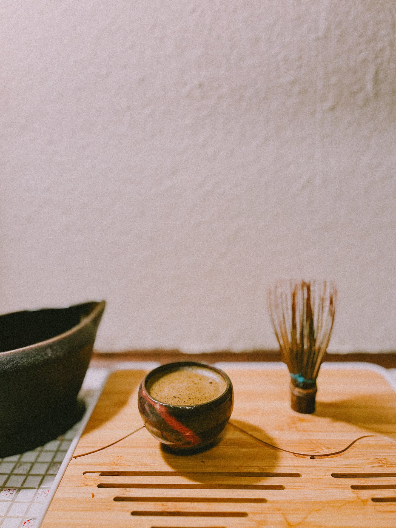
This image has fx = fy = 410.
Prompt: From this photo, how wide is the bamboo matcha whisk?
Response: 5.0cm

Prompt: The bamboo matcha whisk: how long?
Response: 11.7cm

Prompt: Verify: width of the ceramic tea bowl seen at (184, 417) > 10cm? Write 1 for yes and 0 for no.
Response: 0

